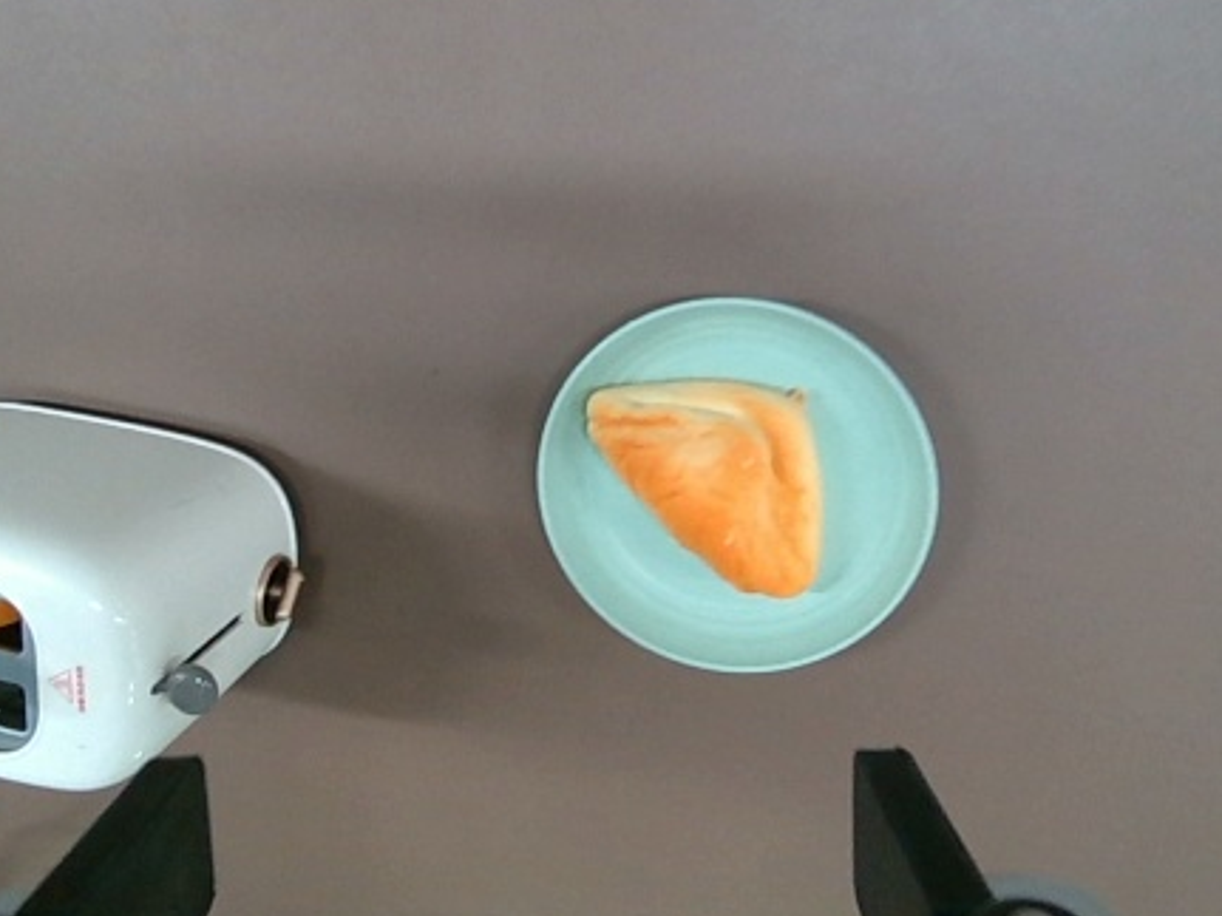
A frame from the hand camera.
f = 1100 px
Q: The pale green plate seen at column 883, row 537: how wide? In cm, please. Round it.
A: 20 cm.
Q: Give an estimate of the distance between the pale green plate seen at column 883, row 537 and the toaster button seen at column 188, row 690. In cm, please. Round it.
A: 34 cm.
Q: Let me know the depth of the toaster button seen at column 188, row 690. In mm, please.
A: 495 mm.
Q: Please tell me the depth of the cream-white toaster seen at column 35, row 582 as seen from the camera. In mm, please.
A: 477 mm.
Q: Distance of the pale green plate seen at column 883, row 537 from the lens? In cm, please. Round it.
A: 55 cm.
